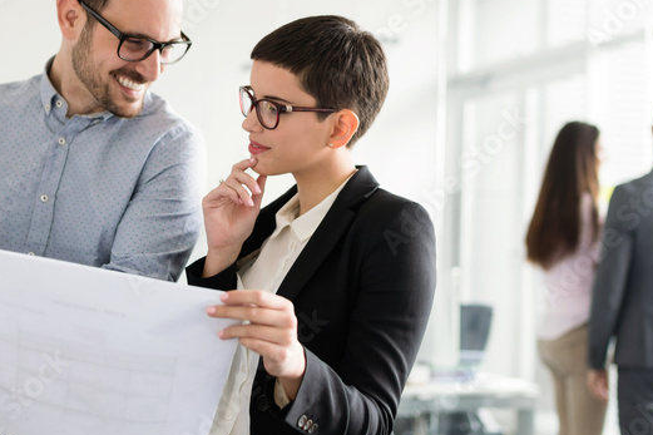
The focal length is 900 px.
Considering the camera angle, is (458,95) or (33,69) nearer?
(33,69)

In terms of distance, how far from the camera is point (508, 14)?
4248 mm

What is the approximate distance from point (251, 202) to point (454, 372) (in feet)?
9.86

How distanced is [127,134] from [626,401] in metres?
2.81

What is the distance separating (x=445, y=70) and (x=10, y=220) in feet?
9.82

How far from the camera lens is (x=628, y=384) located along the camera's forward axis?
3.62m

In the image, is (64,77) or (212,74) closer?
(64,77)

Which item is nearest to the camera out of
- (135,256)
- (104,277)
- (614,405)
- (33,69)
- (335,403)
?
(104,277)

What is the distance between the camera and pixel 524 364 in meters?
4.23

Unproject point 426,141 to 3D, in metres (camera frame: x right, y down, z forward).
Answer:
(0.46, -0.35, 4.09)

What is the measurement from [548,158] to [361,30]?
2856 millimetres

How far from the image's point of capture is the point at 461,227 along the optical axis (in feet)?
13.7

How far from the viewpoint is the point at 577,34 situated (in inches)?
166

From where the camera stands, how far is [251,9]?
12.4 feet

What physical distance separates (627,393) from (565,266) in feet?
2.06

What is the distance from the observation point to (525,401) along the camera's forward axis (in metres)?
4.11

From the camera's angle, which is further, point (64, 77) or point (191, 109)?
point (191, 109)

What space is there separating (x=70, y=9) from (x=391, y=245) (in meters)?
0.64

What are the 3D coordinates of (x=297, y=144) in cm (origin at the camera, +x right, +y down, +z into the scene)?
(-4, -11, 133)

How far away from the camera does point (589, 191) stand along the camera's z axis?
3954 mm

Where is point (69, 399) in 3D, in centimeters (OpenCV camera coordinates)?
(-29, 20, 99)

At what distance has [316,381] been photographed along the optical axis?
3.53 feet

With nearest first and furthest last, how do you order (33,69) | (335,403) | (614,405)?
(335,403), (33,69), (614,405)
